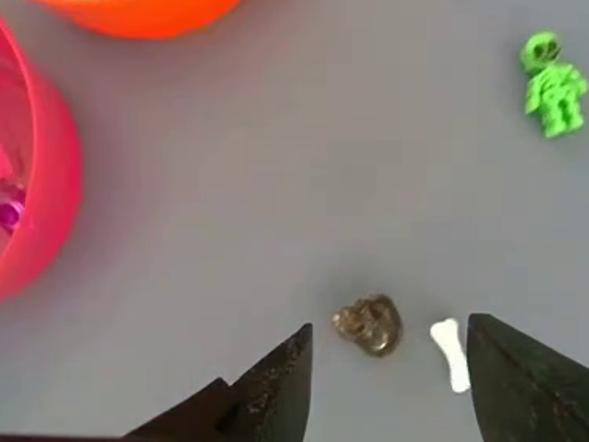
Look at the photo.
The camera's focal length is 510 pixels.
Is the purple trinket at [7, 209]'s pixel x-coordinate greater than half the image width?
no
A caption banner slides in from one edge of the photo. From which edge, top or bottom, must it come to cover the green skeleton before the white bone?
top
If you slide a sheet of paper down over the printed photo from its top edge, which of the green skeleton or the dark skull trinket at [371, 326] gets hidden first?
the green skeleton
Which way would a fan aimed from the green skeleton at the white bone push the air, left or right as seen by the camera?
left
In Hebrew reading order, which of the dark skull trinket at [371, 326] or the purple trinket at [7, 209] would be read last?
the purple trinket
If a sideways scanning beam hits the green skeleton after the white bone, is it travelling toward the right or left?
right
